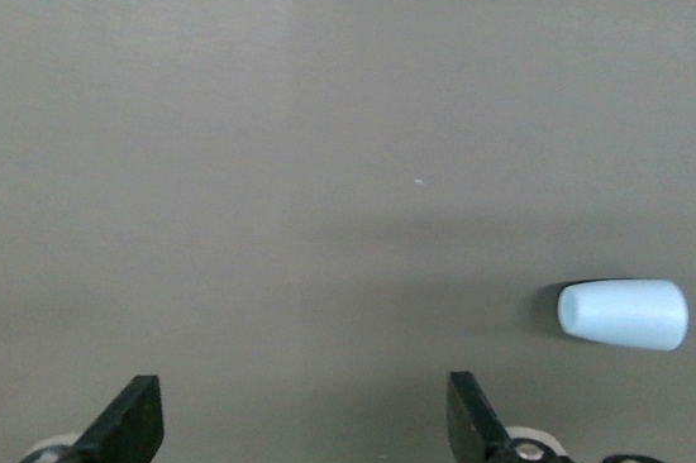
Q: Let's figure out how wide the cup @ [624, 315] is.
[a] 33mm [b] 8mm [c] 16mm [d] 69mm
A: [d]
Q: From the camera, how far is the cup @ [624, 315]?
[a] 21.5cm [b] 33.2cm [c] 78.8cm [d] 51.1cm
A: [d]
